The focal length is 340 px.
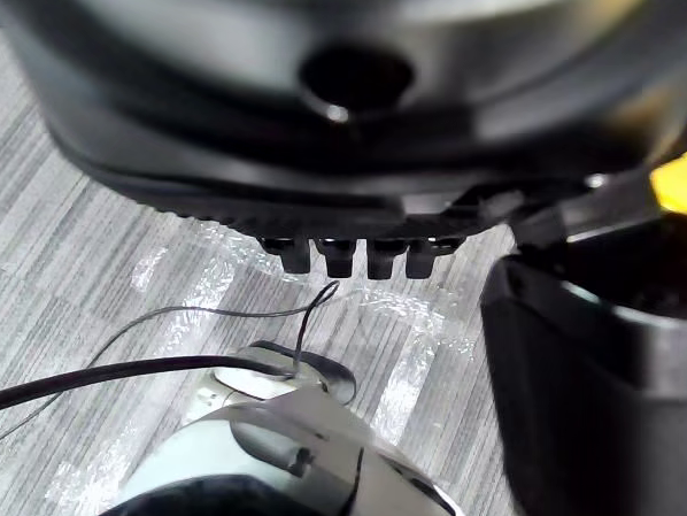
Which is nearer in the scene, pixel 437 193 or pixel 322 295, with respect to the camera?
pixel 437 193

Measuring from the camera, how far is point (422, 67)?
0.05 m

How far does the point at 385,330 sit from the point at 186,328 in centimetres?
34.1

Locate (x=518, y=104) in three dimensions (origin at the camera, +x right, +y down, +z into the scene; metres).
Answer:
(0.024, -0.021, 0.048)

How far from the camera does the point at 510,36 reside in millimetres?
42

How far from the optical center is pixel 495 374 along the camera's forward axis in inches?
2.66

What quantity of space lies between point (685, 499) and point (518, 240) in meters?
0.05

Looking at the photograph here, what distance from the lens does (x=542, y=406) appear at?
0.06 meters

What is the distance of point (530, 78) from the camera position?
4.5 cm

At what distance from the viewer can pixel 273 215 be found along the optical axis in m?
0.07

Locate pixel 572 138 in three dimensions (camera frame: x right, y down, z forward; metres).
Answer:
(0.034, -0.018, 0.051)

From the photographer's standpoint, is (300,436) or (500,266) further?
(300,436)

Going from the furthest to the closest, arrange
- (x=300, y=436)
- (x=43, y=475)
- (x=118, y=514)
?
(x=43, y=475)
(x=300, y=436)
(x=118, y=514)

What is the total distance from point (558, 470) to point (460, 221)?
5.2 centimetres

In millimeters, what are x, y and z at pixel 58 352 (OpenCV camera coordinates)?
(-478, 159, 596)

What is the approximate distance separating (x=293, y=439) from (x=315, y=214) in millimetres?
135

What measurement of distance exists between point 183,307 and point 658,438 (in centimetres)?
65.0

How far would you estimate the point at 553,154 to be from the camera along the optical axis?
5.3 cm

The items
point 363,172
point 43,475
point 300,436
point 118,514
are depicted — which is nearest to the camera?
point 363,172

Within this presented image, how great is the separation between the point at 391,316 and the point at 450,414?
7.88 inches

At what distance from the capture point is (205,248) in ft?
2.07

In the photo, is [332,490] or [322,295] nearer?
[332,490]

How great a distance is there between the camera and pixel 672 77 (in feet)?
0.14
